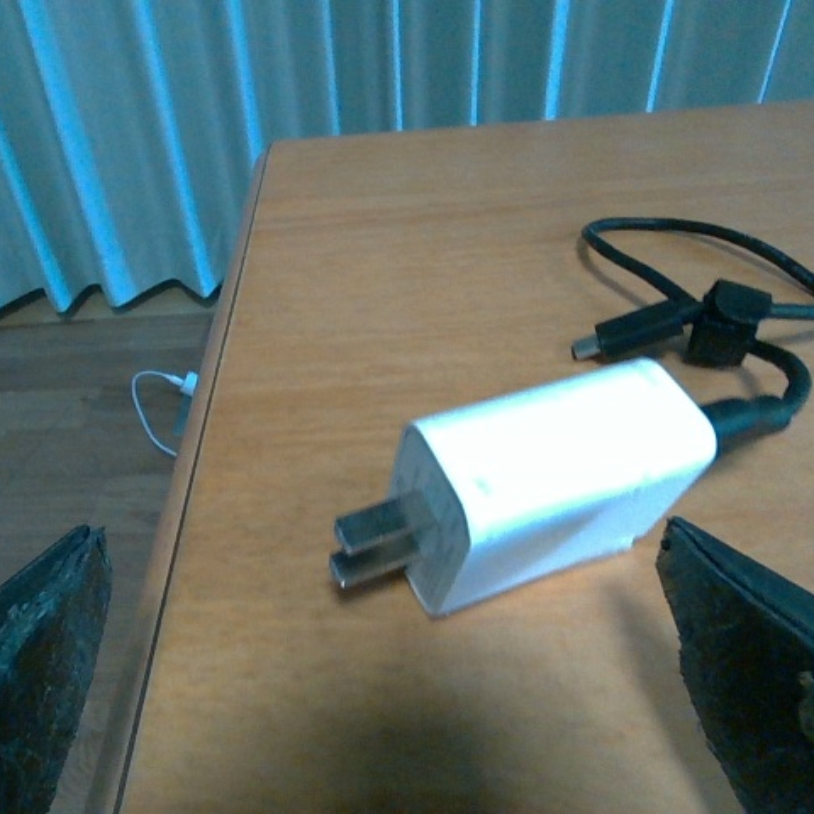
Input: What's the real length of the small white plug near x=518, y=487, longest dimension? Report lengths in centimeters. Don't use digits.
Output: Seven centimetres
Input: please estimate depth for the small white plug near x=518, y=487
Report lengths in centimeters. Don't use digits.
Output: Ten centimetres
